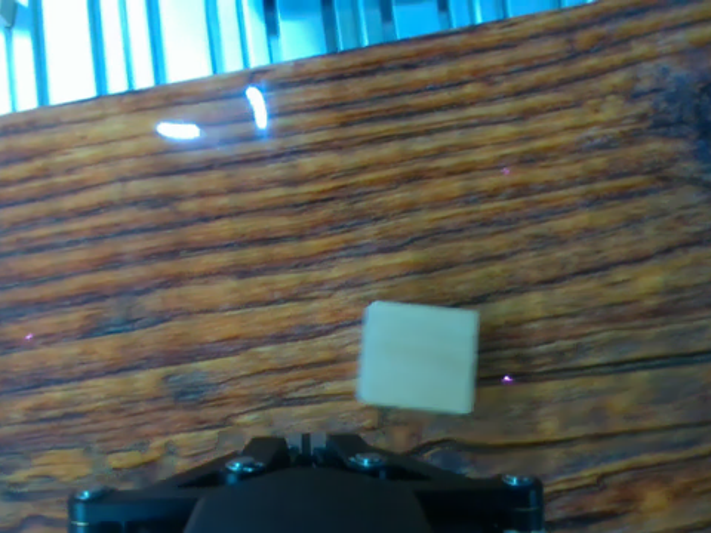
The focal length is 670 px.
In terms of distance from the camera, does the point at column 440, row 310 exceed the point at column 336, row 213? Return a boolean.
False
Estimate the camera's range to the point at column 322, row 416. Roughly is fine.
Approx. 435 mm.
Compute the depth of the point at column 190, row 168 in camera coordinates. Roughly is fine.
Approx. 445 mm.
